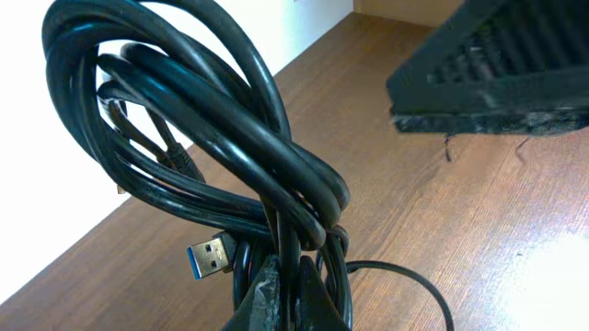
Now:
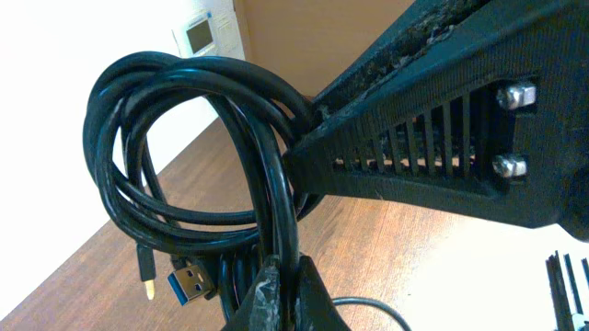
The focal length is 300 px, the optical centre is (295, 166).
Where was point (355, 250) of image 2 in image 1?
[459, 197]
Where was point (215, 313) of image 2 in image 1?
hidden
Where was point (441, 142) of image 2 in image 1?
moved
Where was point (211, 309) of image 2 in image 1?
hidden
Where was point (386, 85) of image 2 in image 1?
moved
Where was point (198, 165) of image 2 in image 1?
[293, 89]
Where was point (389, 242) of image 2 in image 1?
[502, 196]
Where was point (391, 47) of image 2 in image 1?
moved
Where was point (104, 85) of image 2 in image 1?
moved
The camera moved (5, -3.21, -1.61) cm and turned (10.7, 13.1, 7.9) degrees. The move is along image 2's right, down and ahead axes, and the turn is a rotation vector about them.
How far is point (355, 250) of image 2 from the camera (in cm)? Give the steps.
Same point in image 1: (459, 197)
Lens distortion: small
Corrected for the turn = (459, 197) rotated by (-10.7, -13.1, -7.9) degrees = (388, 233)
Shift in x = 388 − 355 = 33 px
Pixels from centre = 388 − 295 = 93 px
Depth = (focal length × move right − pixels from centre × move ahead) ÷ shift = (300 × 5 − 93 × (-1.61)) ÷ 33 = (1500 − (-149.73)) ÷ 33 = 1649.73 ÷ 33 = 50.0 cm
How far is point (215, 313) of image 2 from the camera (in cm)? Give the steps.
Same point in image 1: hidden, so can't triangulate
Depth ≈ 43.5 cm
